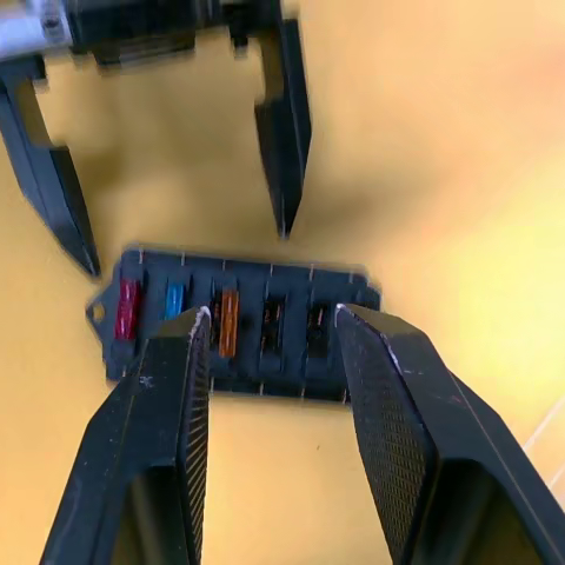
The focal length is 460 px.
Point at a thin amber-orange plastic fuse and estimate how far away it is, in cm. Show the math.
Location: (228, 324)
Endpoints: (227, 357), (231, 290)
Size in pixels = sqrt((231 - 227)**2 + (357 - 290)**2) = 67 px
True size ~ 2.4 cm
Depth = focal length * true size / size in pixels = 460 * 2.4 / 67 = 16.5 cm
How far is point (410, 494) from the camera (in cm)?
6.4
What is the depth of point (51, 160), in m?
0.146
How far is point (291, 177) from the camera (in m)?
0.165
